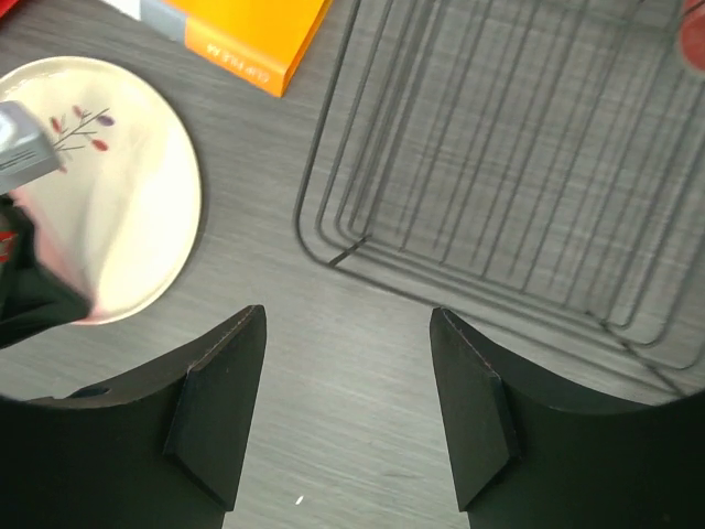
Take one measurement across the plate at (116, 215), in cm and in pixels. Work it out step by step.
Real span ≈ 20.3 cm
Edges: (58, 57), (155, 300)
Span in pixels = √((155 - 58)² + (300 - 57)²) = 262 px
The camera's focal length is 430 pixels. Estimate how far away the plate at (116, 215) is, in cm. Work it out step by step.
Distance from the camera = focal length · real span / span in pixels = 430 · 20.3 / 262 = 33.3 cm
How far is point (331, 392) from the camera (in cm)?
34.6
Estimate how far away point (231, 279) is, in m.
0.35
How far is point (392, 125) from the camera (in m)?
0.32
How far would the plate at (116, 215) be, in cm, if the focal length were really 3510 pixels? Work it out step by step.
Distance from the camera = focal length · real span / span in pixels = 3510 · 20.3 / 262 = 272.0 cm
